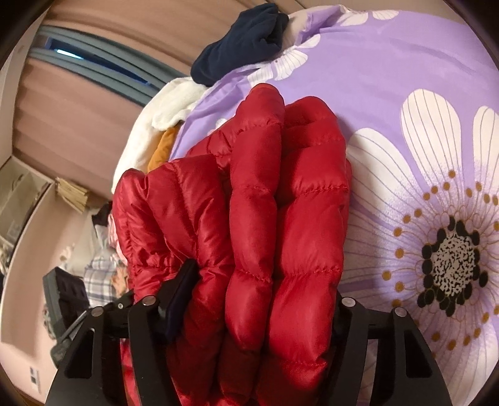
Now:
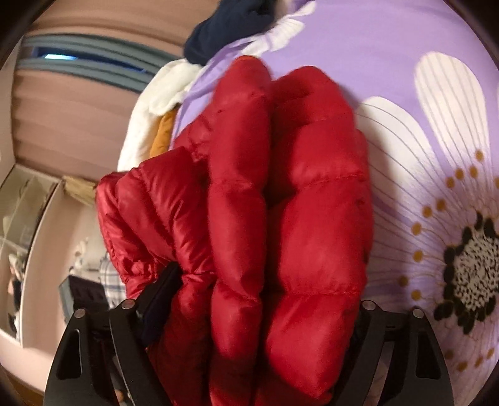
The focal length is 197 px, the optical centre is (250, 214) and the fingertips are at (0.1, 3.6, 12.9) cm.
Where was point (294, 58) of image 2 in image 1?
[298, 89]
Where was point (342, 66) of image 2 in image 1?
[340, 99]
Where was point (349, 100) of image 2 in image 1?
[344, 130]
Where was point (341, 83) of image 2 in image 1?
[339, 115]
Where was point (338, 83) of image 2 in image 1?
[336, 115]
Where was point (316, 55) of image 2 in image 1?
[318, 87]
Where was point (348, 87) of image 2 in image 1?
[344, 119]
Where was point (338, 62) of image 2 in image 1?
[337, 95]
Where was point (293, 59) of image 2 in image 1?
[297, 89]
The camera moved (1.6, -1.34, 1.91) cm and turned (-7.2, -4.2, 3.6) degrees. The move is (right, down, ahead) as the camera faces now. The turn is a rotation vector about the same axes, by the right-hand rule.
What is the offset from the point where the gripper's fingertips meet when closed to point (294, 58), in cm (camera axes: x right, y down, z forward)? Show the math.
Match in image 1: (298, 89)
Lens distortion: too large to triangulate
Estimated depth: about 19.1 cm
Right of the camera: about 5.8 cm
Down from the camera: about -20.2 cm
Offset = (right, down, depth) - fingertips = (5.8, -20.2, 19.1) - (0.1, 3.6, 12.9) = (5.7, -23.8, 6.2) cm
Is that point where the fingertips would close? no
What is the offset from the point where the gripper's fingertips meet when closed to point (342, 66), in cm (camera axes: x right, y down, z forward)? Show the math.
Match in image 1: (340, 99)
Lens distortion: too large to triangulate
Estimated depth: about 12.3 cm
Right of the camera: about 8.2 cm
Down from the camera: about -13.1 cm
Offset = (right, down, depth) - fingertips = (8.2, -13.1, 12.3) - (0.1, 3.6, 12.9) = (8.1, -16.7, -0.6) cm
Is that point where the fingertips would close? no
